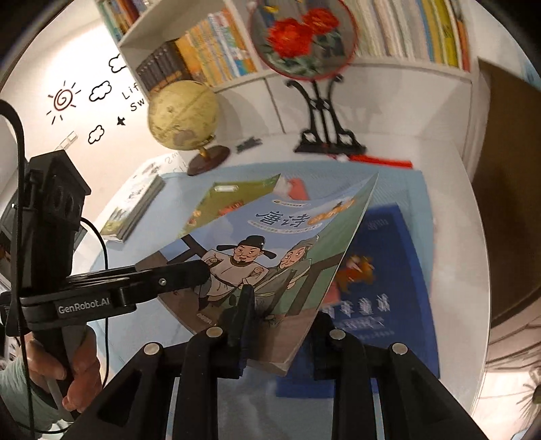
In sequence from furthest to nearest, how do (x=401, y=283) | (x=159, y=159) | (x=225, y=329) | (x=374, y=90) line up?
(x=159, y=159) → (x=374, y=90) → (x=401, y=283) → (x=225, y=329)

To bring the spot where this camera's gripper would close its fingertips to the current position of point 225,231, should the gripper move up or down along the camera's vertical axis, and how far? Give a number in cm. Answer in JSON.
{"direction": "up", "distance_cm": 4.6}

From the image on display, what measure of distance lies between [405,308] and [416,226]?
0.380ft

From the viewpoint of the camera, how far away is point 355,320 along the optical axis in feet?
0.620

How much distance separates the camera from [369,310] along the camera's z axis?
0.619ft

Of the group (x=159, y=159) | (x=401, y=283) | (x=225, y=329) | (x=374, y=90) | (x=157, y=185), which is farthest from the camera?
(x=159, y=159)

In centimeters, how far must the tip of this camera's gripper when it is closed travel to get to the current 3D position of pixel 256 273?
3.1

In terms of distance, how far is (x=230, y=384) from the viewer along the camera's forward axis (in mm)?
186

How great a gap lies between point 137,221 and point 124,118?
5.257 feet

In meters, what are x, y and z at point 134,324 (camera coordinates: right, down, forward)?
(-0.233, 0.142, 0.274)

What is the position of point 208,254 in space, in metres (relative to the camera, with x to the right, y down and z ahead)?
(-0.058, 0.013, 0.182)

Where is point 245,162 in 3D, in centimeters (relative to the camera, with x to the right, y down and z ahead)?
(-6.7, -18.7, 48.2)

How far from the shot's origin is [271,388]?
0.174m

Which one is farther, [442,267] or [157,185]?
[157,185]

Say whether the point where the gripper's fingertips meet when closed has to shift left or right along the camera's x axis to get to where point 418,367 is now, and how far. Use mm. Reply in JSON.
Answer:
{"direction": "right", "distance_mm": 52}

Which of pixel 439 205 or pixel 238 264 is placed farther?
pixel 439 205

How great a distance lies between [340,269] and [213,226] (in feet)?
0.490

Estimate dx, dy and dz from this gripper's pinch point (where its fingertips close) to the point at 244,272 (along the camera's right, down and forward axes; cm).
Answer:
(-2.3, -1.1, 3.1)

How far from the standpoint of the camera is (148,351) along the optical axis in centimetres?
6.2

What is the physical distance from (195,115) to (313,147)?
0.275 m

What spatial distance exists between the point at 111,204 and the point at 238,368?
0.986 meters

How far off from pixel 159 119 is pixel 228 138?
10.92 inches

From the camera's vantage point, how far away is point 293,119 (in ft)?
1.567

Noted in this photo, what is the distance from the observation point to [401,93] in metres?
0.294

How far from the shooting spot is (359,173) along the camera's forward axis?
324 millimetres

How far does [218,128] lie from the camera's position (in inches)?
23.27

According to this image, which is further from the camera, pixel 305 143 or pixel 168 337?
pixel 305 143
